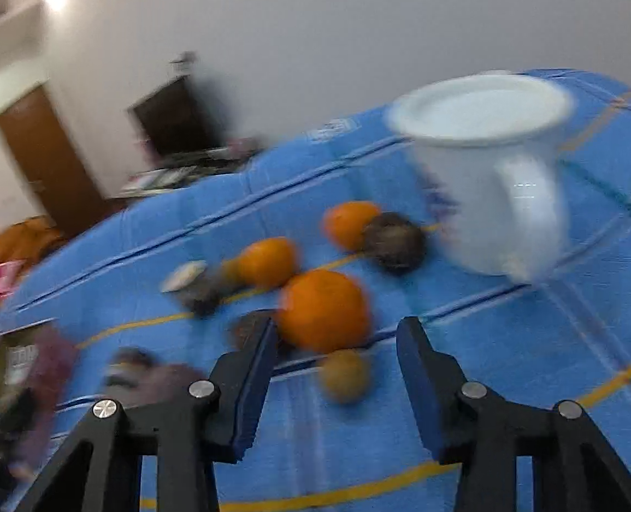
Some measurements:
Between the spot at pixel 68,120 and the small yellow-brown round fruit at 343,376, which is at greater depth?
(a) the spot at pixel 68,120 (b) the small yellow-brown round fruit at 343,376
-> a
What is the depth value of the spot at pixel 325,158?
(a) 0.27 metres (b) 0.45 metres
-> a
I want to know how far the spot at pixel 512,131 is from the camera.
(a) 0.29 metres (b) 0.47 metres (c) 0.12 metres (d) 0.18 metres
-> c
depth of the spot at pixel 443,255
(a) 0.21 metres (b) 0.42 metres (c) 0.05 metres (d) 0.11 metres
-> a
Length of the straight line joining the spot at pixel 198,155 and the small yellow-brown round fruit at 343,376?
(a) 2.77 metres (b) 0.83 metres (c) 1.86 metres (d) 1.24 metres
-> c
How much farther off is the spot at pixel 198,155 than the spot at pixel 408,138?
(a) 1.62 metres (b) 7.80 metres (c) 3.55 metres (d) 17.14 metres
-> a
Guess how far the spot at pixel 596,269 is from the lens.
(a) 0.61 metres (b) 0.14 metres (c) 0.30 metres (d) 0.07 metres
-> b
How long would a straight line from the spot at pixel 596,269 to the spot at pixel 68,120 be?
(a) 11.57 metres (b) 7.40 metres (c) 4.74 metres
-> c
